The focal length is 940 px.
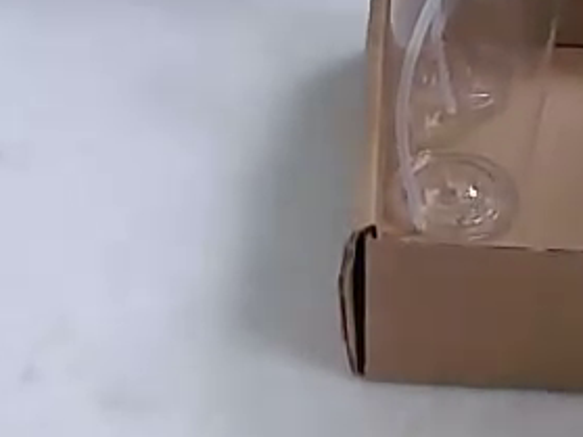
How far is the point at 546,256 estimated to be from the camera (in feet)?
0.740

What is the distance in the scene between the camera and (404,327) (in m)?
0.247

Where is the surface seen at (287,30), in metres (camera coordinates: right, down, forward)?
(-0.002, -0.080, 0.417)

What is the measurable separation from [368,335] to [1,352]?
11.5 centimetres

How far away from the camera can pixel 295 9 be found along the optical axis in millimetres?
429

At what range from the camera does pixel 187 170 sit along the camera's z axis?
0.350 m

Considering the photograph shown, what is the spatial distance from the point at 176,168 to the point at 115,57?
7.9 centimetres

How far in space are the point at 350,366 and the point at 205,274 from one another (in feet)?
0.205

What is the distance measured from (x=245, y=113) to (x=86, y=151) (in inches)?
2.45

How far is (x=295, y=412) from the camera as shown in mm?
262

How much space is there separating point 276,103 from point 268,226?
7.2 centimetres

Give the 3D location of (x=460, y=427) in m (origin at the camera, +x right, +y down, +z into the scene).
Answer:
(0.047, 0.057, 0.253)

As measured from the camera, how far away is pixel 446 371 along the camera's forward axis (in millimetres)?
258

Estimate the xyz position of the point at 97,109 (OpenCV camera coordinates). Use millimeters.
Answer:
(-76, -42, 379)

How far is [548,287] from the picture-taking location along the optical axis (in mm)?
233

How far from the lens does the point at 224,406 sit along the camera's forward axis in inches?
10.43

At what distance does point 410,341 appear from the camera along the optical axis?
0.251 metres

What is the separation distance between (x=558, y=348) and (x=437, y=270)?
1.73 inches
